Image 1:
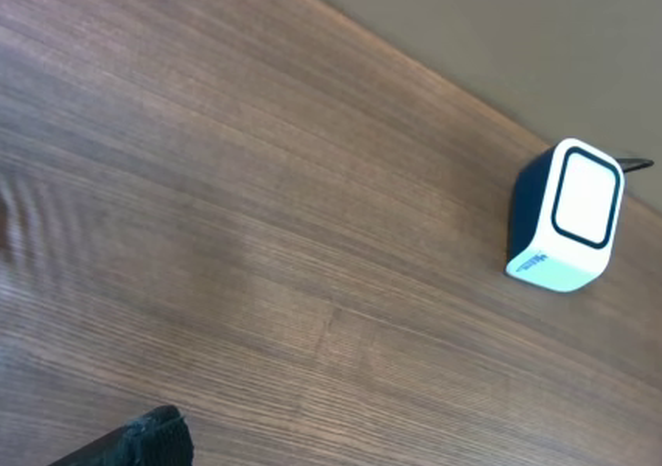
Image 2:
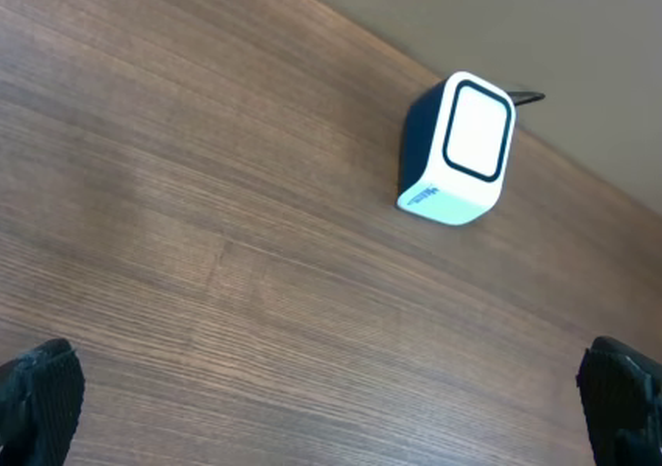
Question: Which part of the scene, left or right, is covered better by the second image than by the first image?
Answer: right

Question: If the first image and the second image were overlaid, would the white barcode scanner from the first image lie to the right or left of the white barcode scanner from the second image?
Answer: right

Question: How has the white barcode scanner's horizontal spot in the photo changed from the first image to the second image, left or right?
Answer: left

